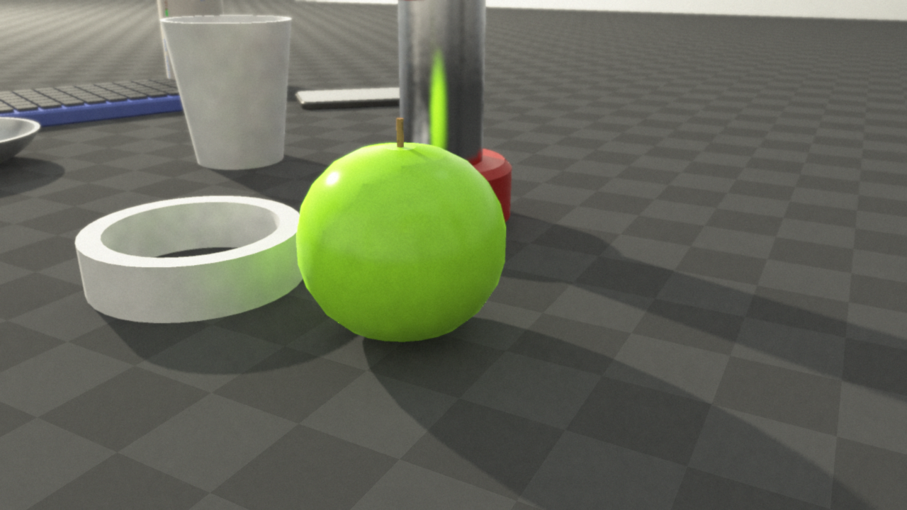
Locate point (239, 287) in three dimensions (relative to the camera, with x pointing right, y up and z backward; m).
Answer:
(-0.087, -0.013, -0.299)

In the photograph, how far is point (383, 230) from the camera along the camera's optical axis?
239 mm

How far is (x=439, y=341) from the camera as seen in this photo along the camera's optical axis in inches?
11.03

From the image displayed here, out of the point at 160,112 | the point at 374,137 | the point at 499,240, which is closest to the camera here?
the point at 499,240

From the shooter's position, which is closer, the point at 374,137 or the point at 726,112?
the point at 374,137

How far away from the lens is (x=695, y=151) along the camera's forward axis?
57.7cm

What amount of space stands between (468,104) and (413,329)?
0.160 metres

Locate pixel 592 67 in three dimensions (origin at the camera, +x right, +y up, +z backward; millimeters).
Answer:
(201, 271, -1063)

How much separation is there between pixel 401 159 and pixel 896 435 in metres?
0.179

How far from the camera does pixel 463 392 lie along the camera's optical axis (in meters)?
0.247

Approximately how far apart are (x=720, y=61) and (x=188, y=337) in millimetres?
1054

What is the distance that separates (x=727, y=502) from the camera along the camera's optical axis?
0.645 ft

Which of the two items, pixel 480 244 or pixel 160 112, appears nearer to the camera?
pixel 480 244

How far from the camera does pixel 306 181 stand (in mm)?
488

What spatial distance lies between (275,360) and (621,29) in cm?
165.3

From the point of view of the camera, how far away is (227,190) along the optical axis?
18.36 inches

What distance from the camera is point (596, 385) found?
0.825ft
